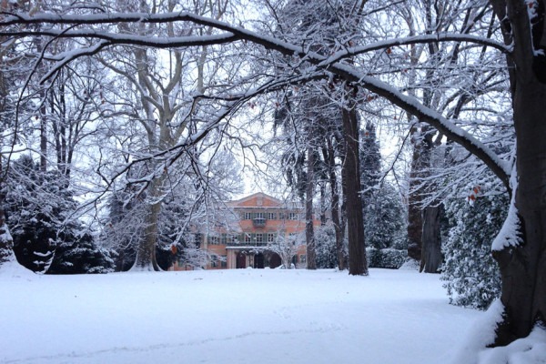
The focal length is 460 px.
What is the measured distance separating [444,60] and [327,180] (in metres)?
12.9

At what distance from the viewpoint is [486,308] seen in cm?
726

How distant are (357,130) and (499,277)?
267 inches

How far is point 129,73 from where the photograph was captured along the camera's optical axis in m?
14.4

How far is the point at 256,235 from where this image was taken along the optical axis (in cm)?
4984

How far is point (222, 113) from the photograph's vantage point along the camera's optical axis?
5.20 m

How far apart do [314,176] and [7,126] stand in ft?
37.2

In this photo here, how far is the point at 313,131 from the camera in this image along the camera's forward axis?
14469 millimetres

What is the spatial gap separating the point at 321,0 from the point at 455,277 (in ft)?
16.6

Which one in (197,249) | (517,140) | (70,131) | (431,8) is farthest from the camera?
(197,249)

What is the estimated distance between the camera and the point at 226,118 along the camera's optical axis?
6254mm

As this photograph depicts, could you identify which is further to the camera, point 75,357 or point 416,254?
point 416,254

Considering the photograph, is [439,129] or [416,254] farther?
[416,254]

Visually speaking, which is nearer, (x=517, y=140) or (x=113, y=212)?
(x=517, y=140)

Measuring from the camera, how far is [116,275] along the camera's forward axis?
582 inches

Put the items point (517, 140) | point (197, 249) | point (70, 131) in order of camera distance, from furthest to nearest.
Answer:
point (197, 249) → point (70, 131) → point (517, 140)

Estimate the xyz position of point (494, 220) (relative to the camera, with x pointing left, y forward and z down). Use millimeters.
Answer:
(-3319, 6906, 579)

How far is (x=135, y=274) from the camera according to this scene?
15461 mm

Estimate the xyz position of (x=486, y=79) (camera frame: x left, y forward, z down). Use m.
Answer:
(-3.21, 6.93, -1.54)

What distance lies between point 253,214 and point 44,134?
35.7m

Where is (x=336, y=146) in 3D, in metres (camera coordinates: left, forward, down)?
(-2.50, 18.22, -1.38)

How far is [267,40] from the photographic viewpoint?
4.32 metres

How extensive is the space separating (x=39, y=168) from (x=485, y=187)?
14.5m
